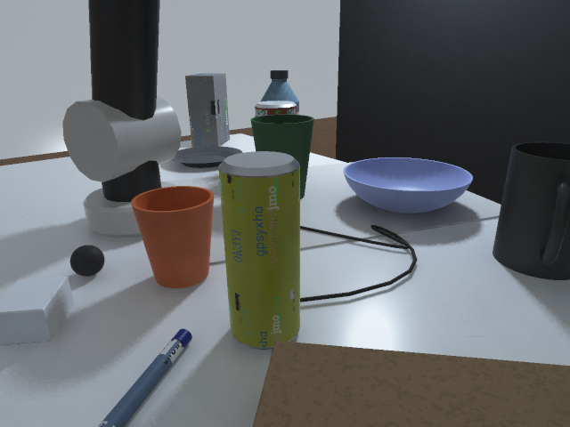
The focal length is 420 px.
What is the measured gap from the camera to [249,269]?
0.271 meters

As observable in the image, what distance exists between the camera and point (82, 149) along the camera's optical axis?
18.22 inches

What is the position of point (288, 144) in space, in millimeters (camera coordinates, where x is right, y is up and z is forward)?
(4, 90, 543)

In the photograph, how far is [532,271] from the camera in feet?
1.269

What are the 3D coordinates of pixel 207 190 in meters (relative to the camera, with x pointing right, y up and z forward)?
(-0.071, 0.021, 0.385)

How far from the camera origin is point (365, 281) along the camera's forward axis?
1.260ft

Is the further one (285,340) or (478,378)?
(285,340)

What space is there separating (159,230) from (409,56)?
90.5cm

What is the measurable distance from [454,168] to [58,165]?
2.354ft

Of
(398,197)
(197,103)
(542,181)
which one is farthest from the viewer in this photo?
(197,103)

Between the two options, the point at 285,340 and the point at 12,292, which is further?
the point at 12,292

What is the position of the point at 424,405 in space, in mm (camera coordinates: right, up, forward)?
(68, -93, 202)

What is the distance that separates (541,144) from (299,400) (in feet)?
1.189

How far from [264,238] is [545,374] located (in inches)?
6.72

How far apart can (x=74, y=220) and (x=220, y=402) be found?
0.383m

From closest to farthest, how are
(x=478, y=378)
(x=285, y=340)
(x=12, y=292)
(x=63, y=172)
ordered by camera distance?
(x=478, y=378) < (x=285, y=340) < (x=12, y=292) < (x=63, y=172)

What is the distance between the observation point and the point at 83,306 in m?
0.352

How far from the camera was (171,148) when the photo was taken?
50.7 centimetres

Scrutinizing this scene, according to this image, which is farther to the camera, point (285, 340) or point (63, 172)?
point (63, 172)

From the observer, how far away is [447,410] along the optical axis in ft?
0.651

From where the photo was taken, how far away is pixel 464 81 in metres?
0.936

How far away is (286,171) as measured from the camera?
0.833 feet

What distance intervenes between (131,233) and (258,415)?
332mm
